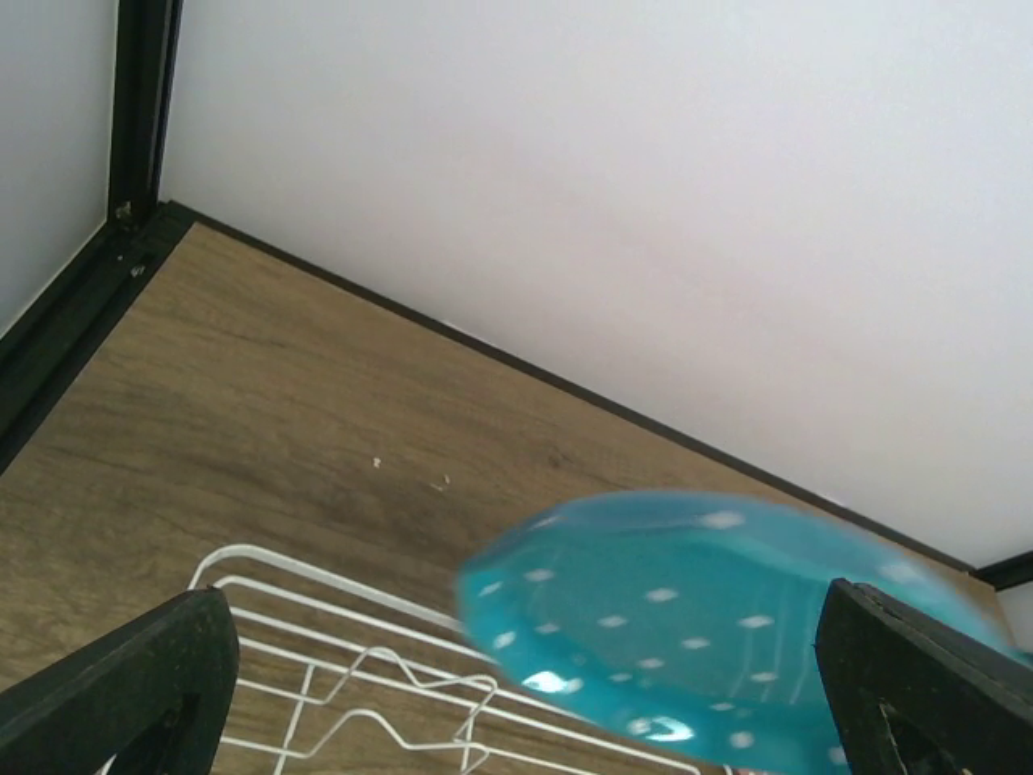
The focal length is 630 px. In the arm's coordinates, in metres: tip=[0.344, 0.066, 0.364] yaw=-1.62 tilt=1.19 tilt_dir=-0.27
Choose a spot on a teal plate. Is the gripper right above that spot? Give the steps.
Teal plate: pixel (657, 614)
Spot straight below the gripper: below the image
Error right in the image ≈ 0.119 m
Error up in the image ≈ 0.059 m
Image right, in the arm's axes = (cos(yaw), sin(yaw)) = (cos(-1.62), sin(-1.62)) = (-0.049, -0.999)
Image up, in the arm's axes = (-sin(yaw), cos(yaw)) = (0.999, -0.049)
Move = error right × image right + error up × image up = 0.119 × (-0.049, -0.999) + 0.059 × (0.999, -0.049) = (0.053, -0.122) m
Target = tip + move = (0.344, 0.066) + (0.053, -0.122) = (0.397, -0.056) m
Distance to move = √(0.053² + (-0.122)²) = 0.133 m
Lined up (within 0.02 m)? 0.133 ≥ 0.02, so no
